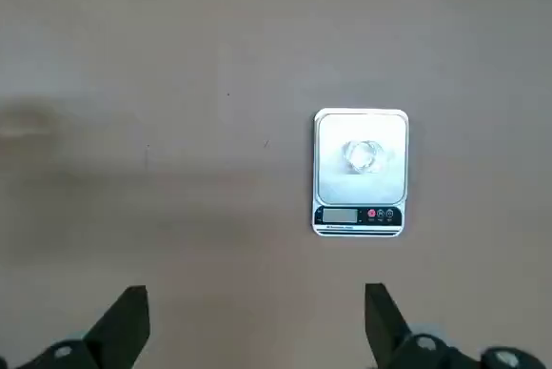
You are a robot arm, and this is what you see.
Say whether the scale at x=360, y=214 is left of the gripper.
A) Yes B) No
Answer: B
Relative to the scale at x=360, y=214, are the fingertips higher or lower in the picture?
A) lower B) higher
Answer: A
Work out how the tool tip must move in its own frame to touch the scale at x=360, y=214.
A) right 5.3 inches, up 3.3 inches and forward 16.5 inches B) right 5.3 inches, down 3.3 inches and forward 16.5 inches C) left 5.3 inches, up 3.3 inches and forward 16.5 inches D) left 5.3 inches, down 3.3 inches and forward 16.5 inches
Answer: B
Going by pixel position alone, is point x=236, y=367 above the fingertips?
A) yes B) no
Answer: B
